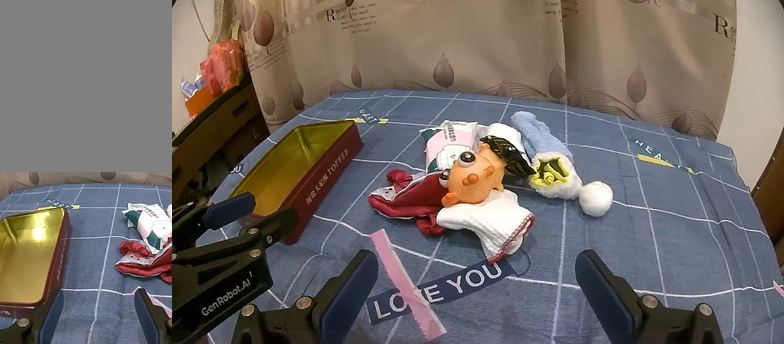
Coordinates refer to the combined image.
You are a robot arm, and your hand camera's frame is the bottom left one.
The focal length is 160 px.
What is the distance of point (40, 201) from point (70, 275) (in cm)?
33.3

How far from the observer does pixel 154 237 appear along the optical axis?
27.0cm

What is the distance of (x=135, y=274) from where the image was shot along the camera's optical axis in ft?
0.769

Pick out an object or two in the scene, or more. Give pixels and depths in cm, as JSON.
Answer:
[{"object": "tissue pack", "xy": [151, 224], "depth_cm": 28.4}, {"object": "blue checked cloth", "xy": [96, 213], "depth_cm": 39.3}, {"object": "dark red cloth", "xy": [143, 263], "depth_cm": 22.3}]

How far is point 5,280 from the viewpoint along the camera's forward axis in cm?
28.4

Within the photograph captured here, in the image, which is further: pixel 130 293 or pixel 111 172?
pixel 111 172

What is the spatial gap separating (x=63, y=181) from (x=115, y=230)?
1.113 ft

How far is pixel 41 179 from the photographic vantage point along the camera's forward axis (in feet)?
1.816

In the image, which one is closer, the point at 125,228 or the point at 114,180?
the point at 125,228

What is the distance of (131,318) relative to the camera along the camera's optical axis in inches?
7.72

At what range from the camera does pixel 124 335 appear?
18.0cm

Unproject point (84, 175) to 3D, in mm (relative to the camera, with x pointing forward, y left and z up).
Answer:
(513, 8, 286)

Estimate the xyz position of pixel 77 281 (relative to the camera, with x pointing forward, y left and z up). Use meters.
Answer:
(0.259, 0.015, -0.038)

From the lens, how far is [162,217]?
0.932 ft

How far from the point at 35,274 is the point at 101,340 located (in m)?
0.169

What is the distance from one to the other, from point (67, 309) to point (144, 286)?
11.9 cm

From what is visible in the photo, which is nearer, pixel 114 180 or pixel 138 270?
pixel 138 270

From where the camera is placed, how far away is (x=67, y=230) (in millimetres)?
333
